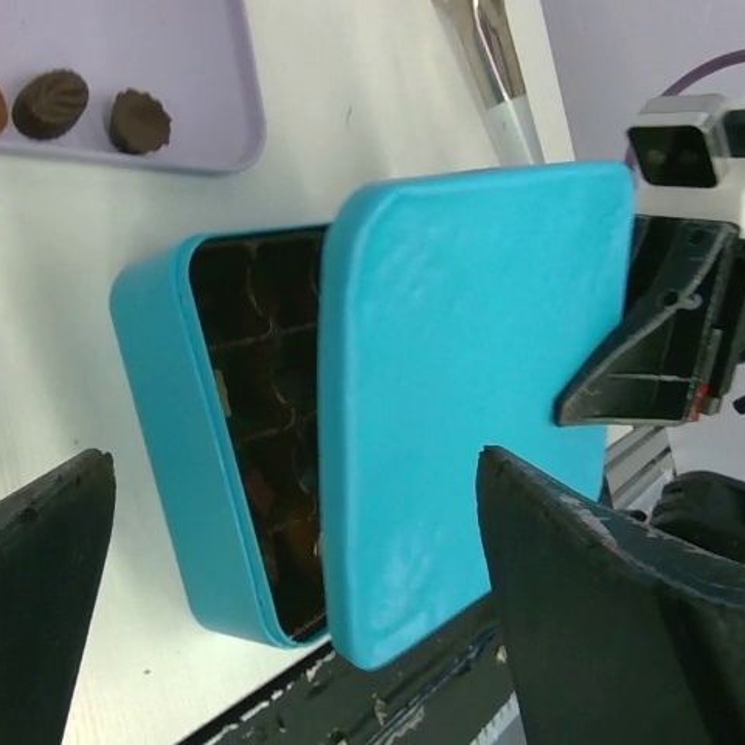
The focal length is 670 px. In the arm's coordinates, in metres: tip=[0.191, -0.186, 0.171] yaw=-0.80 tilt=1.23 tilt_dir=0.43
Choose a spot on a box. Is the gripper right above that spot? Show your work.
Box: at (353, 348)
Going straight down, the gripper lands at: (19, 487)
Error right in the image ≈ 0.049 m
Error up in the image ≈ 0.039 m
Image right, in the arm's axes = (cos(yaw), sin(yaw)) = (cos(-0.80), sin(-0.80)) = (0.697, -0.717)
Image up, in the arm's axes = (-sin(yaw), cos(yaw)) = (0.717, 0.697)
Move = error right × image right + error up × image up = 0.049 × (0.697, -0.717) + 0.039 × (0.717, 0.697) = (0.062, -0.008) m
Target = tip + move = (0.191, -0.186) + (0.062, -0.008) = (0.253, -0.194) m
Distance to move = √(0.062² + (-0.008)²) = 0.063 m
Lined up (within 0.02 m)? 0.063 ≥ 0.02, so no
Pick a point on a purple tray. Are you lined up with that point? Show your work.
Purple tray: at (166, 47)
Going straight down, the gripper lands at: (19, 487)
Error right in the image ≈ 0.053 m
Error up in the image ≈ 0.224 m
Image right, in the arm's axes = (cos(yaw), sin(yaw)) = (cos(-0.80), sin(-0.80)) = (0.697, -0.717)
Image up, in the arm's axes = (-sin(yaw), cos(yaw)) = (0.717, 0.697)
Move = error right × image right + error up × image up = 0.053 × (0.697, -0.717) + 0.224 × (0.717, 0.697) = (0.198, 0.118) m
Target = tip + move = (0.191, -0.186) + (0.198, 0.118) = (0.389, -0.068) m
Distance to move = √(0.198² + 0.118²) = 0.230 m
Lined up (within 0.02 m)? 0.230 ≥ 0.02, so no
